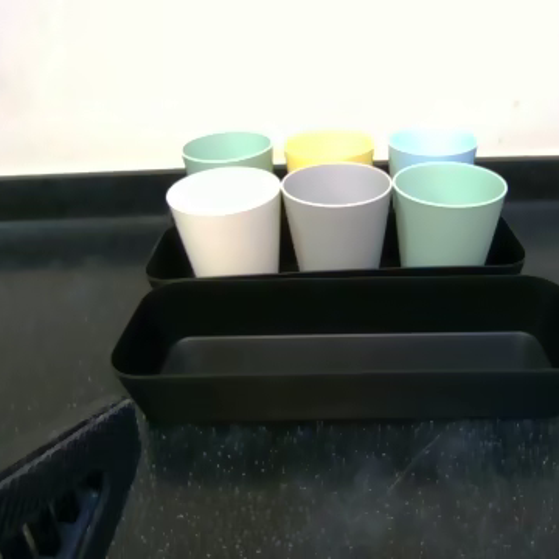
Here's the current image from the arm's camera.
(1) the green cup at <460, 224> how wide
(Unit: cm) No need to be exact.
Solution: 7
